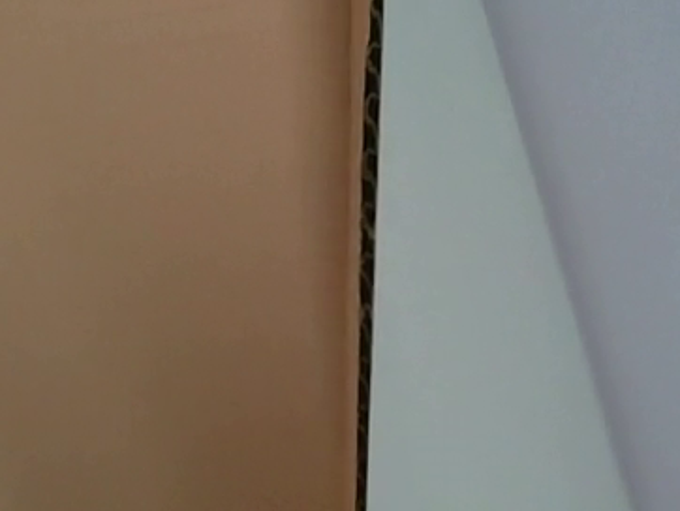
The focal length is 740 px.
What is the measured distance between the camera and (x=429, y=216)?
0.373 meters

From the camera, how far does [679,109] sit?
1.346ft

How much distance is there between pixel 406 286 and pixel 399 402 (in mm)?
56

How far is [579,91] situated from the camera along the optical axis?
17.37 inches

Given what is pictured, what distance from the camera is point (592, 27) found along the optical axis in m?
0.429

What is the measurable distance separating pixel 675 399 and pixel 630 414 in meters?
0.030

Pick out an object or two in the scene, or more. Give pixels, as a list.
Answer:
- paper box (115,243)

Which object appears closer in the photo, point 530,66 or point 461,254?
point 461,254

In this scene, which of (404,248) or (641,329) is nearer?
(404,248)

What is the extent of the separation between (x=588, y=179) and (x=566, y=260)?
2.09 inches

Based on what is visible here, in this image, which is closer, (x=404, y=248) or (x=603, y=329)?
(x=404, y=248)

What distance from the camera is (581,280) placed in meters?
0.462

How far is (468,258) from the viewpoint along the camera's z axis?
39.5cm

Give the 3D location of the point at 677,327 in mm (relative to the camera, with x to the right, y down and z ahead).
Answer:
(199, 43, 429)

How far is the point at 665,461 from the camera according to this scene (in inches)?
17.55

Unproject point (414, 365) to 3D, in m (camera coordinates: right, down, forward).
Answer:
(0.034, 0.051, 0.337)

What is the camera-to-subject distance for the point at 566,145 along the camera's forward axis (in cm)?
45.3

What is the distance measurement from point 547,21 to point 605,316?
182mm
